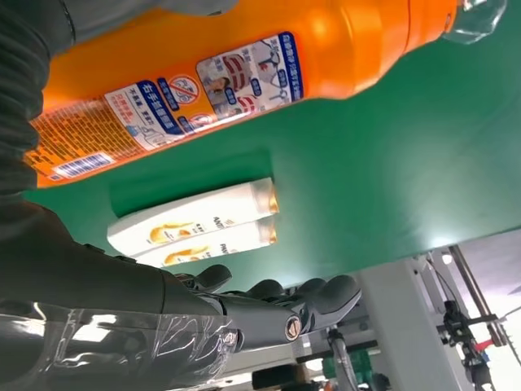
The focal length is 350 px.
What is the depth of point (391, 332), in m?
1.395
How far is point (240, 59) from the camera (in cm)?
17.6
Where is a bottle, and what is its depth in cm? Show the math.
Pixel: (222, 208)
Opposite edges: (109, 241), (275, 193)
Size in the image = √((275 - 109)² + (241 - 193)²) = 173 px
True size ≈ 18.9 cm
Depth = focal length · true size / size in the image = 350 · 18.9 / 173 = 38.2 cm
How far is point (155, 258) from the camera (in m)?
0.422
